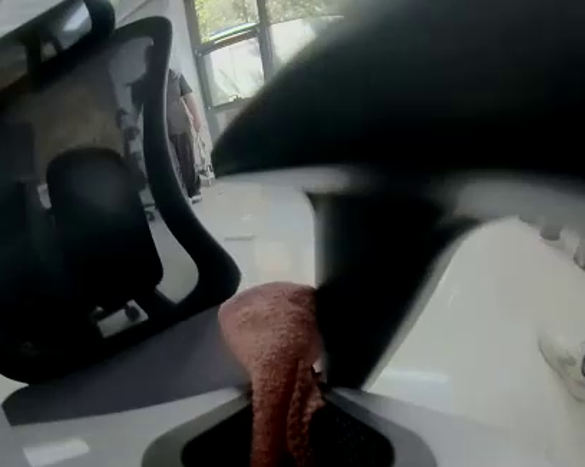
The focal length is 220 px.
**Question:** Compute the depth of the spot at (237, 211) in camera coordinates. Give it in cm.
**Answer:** 183

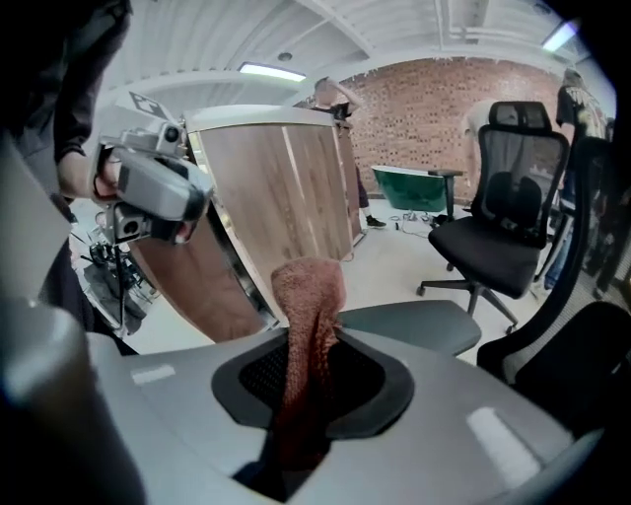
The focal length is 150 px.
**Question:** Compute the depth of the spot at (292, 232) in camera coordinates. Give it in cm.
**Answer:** 66

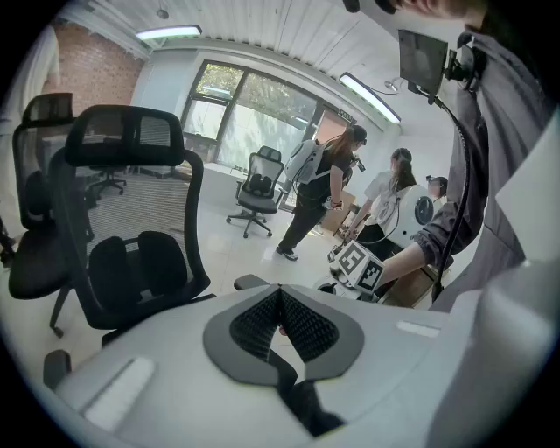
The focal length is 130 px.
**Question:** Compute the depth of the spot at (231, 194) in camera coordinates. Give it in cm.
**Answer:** 204

